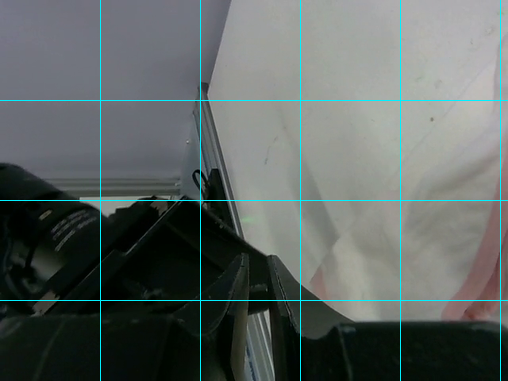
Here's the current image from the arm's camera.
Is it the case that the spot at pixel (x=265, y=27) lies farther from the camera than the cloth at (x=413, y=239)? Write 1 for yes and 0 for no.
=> 1
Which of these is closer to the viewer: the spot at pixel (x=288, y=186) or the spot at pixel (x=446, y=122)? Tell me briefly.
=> Should be the spot at pixel (x=446, y=122).
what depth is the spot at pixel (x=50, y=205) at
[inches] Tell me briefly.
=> 7.4 inches or so.
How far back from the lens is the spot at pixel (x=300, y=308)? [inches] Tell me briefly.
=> Maybe 3.0 inches.
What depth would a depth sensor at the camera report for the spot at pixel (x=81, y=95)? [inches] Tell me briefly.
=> 22.0 inches from the camera.
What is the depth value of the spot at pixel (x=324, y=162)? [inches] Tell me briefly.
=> Depth: 10.3 inches.
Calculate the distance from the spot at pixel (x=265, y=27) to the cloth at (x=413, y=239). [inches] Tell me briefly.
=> Looks like 11.4 inches.
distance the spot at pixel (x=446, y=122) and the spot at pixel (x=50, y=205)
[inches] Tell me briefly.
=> Just about 9.1 inches.
